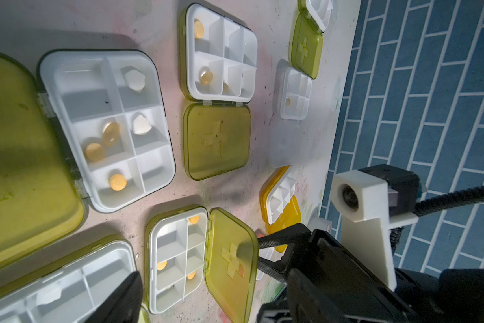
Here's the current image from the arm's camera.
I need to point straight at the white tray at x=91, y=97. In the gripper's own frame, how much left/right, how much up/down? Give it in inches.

left 2.8 inches / up 2.8 inches

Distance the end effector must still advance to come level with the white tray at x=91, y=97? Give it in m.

0.054 meters

